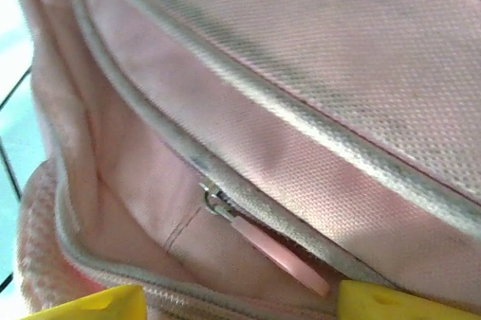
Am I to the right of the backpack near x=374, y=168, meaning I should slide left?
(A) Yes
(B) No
B
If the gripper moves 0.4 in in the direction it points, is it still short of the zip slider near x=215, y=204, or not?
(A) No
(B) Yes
B
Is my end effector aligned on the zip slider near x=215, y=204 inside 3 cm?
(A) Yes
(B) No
A
